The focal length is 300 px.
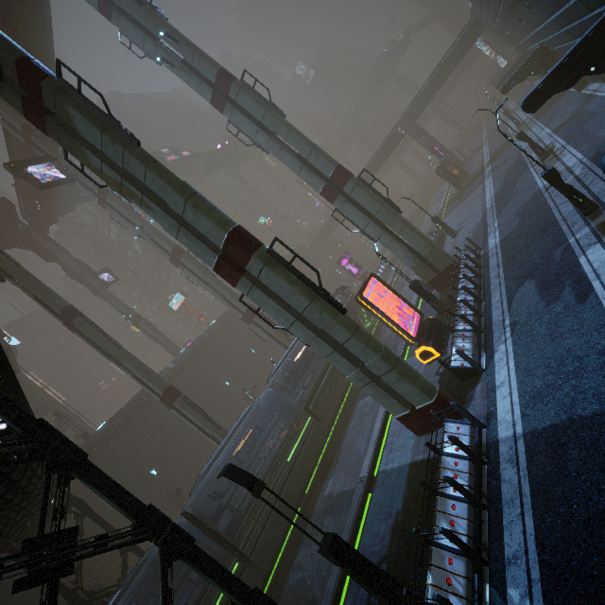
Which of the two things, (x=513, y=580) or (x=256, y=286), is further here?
(x=256, y=286)

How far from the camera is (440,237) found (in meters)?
27.8

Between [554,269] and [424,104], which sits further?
[424,104]

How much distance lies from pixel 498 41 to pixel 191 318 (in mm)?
71243

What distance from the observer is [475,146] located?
51.4 meters

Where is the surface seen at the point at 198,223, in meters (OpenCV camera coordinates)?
(-3.63, -2.74, 10.51)

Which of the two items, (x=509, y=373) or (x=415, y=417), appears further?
(x=415, y=417)

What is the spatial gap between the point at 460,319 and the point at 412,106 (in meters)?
41.3

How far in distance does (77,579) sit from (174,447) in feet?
52.6

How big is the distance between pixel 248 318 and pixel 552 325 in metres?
23.6

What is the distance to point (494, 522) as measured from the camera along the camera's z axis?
723 centimetres

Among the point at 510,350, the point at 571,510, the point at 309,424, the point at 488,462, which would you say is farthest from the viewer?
the point at 309,424

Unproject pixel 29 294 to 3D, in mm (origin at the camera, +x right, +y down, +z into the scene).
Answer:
(-19764, -582, 21922)

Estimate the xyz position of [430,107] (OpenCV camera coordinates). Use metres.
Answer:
(29.72, -45.29, 70.19)

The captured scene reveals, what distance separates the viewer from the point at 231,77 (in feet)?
58.8

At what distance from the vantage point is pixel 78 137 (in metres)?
11.0

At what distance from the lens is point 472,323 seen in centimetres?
1276

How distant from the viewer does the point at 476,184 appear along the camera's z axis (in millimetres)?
31828

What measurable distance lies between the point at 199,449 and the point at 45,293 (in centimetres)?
2075

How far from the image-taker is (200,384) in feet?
117

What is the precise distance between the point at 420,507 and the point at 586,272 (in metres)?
9.51

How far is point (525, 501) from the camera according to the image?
6.98 meters

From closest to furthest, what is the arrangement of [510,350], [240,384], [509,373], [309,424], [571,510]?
[571,510], [509,373], [510,350], [309,424], [240,384]
